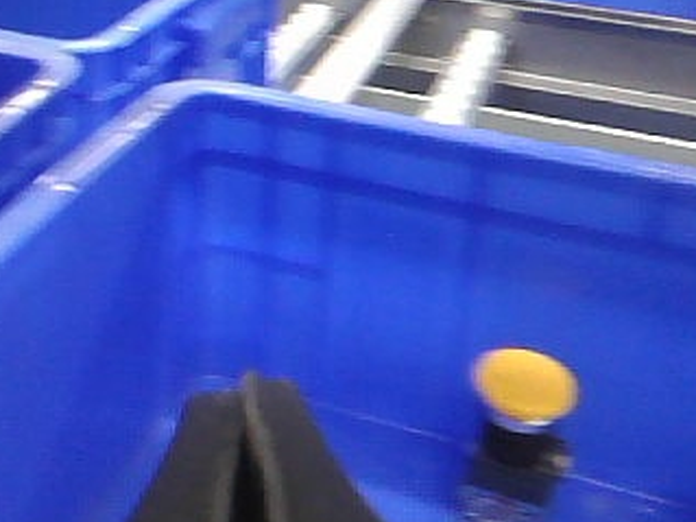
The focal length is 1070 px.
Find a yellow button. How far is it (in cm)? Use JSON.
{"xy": [526, 385], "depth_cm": 41.2}
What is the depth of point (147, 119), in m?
0.432
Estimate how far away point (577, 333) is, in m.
0.439
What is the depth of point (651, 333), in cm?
42.7
